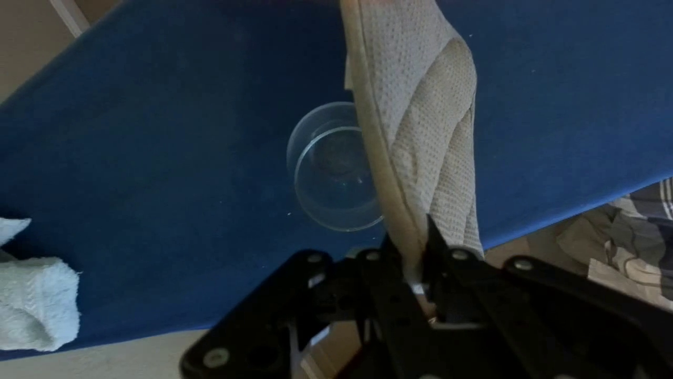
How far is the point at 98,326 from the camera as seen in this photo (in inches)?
15.97

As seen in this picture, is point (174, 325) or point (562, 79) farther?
point (174, 325)

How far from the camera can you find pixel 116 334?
16.05 inches

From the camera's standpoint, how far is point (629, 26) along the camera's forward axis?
324 millimetres

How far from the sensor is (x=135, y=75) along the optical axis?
322 millimetres

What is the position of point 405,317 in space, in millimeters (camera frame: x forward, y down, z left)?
(90, 30, -16)

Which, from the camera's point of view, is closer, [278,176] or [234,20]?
[234,20]

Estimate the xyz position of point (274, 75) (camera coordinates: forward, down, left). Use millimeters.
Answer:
(326, -98, 54)

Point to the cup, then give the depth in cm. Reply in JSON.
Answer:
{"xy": [333, 173], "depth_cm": 34.4}

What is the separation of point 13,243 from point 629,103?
587mm

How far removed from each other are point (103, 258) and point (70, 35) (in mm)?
956

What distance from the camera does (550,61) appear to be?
332mm

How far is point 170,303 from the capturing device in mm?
398

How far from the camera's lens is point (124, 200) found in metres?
0.359

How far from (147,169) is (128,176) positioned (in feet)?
0.063

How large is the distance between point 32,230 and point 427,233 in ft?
1.284

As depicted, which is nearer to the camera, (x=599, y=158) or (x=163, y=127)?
(x=163, y=127)

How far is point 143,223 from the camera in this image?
36.8 cm
